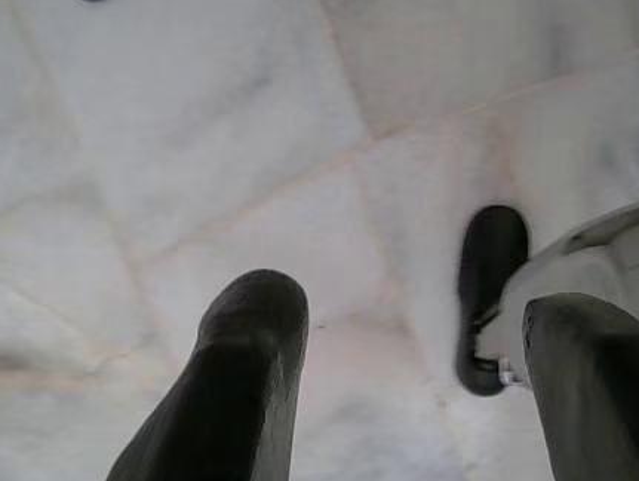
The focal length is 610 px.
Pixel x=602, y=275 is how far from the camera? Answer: Around 240 mm.
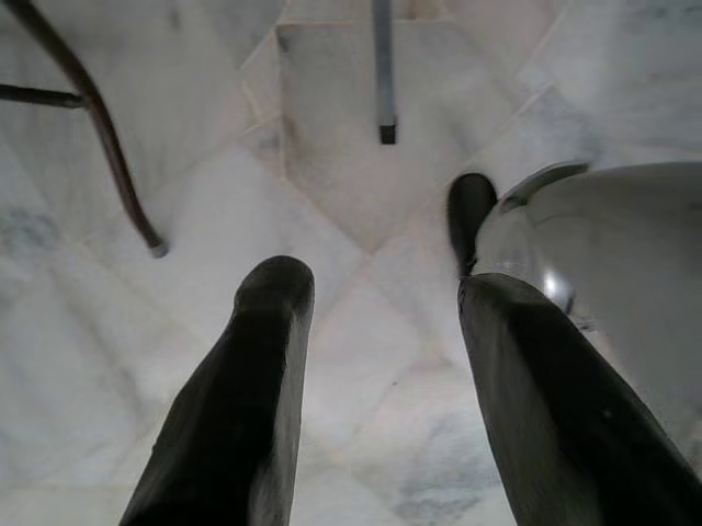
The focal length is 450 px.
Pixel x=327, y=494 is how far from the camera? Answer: Around 720 mm.
